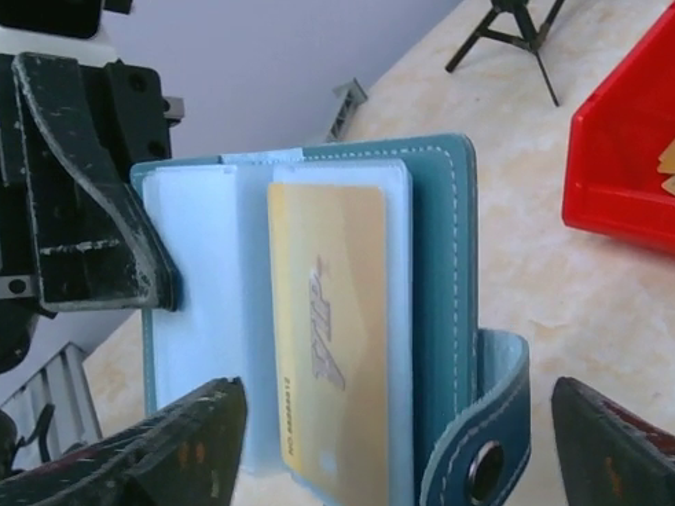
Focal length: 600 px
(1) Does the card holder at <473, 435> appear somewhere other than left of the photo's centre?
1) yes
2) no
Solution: 1)
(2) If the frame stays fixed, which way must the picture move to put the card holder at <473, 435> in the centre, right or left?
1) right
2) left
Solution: 2)
